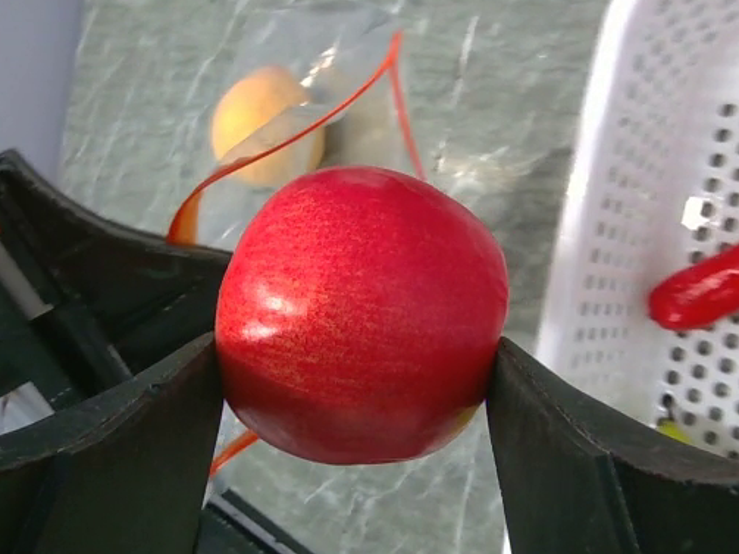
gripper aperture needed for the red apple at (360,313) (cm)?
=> ~6 cm.
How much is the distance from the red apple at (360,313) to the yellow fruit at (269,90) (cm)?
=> ~30 cm.
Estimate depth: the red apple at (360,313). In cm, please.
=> ~12 cm.
